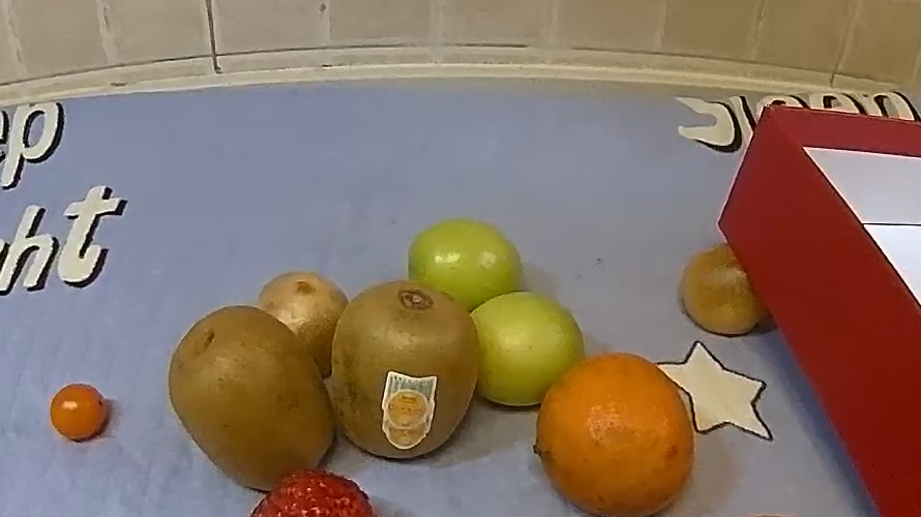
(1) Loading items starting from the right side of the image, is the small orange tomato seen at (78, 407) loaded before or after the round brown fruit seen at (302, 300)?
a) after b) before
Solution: a
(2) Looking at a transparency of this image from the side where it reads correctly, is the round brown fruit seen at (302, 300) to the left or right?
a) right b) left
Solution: b
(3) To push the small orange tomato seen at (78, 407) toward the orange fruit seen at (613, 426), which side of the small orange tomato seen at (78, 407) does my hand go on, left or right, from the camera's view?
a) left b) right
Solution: a
